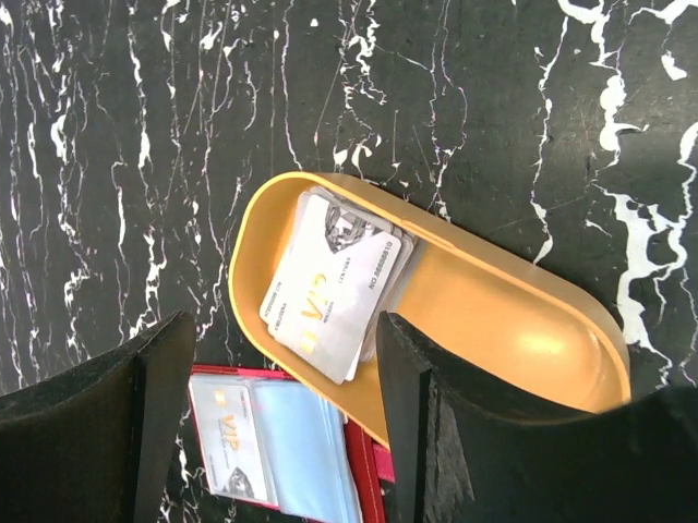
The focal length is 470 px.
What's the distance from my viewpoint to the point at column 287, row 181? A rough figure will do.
23 centimetres
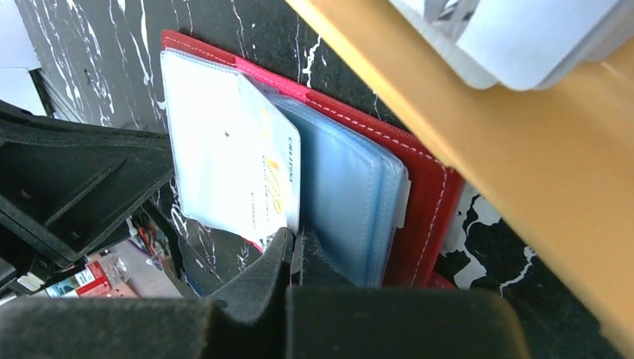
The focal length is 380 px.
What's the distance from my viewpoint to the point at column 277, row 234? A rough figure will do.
13 centimetres
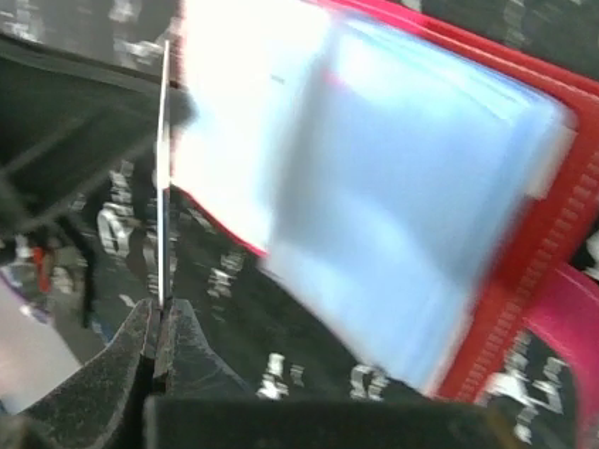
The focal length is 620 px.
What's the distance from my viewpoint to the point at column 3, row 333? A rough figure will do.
58 centimetres
